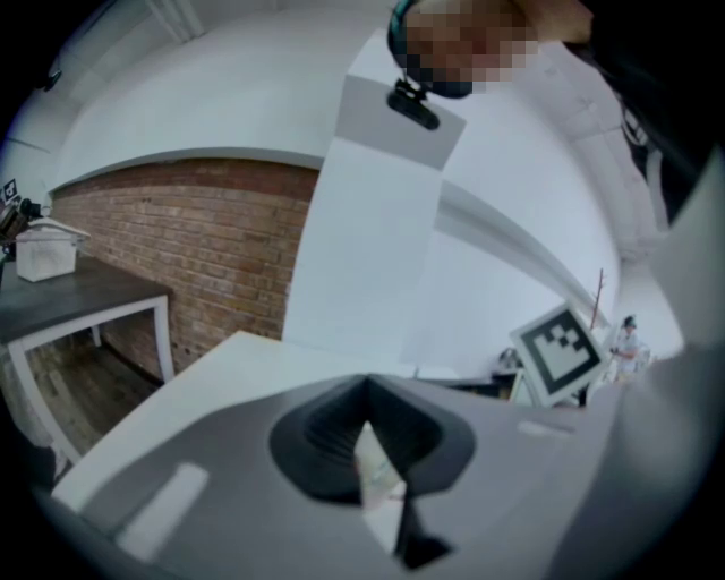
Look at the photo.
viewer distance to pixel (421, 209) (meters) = 0.53
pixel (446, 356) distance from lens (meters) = 0.83
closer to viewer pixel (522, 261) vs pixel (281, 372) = pixel (281, 372)
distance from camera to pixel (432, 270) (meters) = 0.75
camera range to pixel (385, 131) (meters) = 0.44
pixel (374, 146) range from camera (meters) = 0.48
